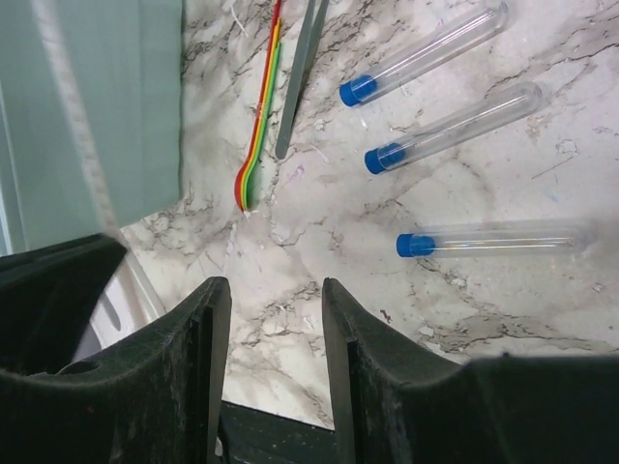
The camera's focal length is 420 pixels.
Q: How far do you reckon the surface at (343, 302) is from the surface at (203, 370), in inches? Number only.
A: 1.6
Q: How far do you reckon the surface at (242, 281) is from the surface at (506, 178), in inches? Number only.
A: 8.8
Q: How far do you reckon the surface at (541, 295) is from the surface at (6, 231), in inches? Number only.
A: 11.9
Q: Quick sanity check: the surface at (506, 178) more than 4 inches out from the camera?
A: Yes.
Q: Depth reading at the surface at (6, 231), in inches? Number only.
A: 10.0
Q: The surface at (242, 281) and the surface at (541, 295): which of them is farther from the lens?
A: surface at (242, 281)
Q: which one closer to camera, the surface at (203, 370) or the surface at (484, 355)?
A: surface at (203, 370)
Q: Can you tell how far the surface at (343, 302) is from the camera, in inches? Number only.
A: 4.6
